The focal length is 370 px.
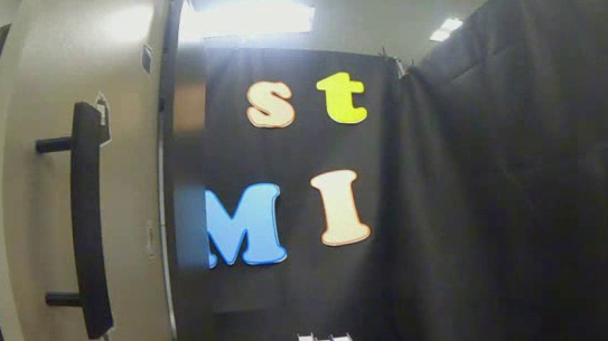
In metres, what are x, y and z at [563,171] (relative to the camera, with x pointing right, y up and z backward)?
(0.213, 0.009, -0.239)

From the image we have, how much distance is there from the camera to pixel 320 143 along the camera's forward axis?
475mm

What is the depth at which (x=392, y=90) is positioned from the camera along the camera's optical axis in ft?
1.787

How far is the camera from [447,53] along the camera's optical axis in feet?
1.371

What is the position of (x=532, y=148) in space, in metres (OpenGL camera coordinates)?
(0.205, 0.031, -0.275)

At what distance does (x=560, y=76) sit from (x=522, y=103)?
55 mm

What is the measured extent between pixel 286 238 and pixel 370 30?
1.410 m

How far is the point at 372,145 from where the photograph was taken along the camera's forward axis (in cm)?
48.5

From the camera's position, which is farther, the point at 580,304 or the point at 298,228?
the point at 298,228

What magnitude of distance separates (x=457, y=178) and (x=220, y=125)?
30.6 centimetres

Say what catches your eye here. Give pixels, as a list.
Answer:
- door (45, 186)

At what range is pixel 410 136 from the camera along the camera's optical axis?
472 mm

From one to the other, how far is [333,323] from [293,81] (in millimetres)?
383

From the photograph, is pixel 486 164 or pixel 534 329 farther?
pixel 486 164

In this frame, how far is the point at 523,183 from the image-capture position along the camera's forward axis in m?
0.284

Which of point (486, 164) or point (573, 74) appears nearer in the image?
point (573, 74)

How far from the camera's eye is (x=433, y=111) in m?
0.445

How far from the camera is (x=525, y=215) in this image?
27.7 centimetres
